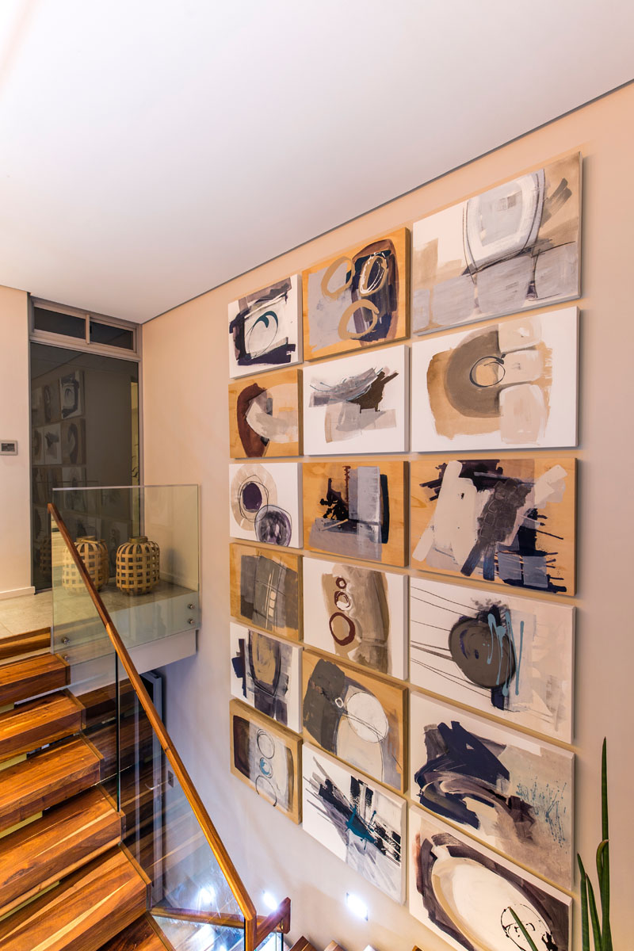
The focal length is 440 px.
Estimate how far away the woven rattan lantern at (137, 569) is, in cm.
280.1
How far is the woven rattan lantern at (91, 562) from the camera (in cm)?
263.3
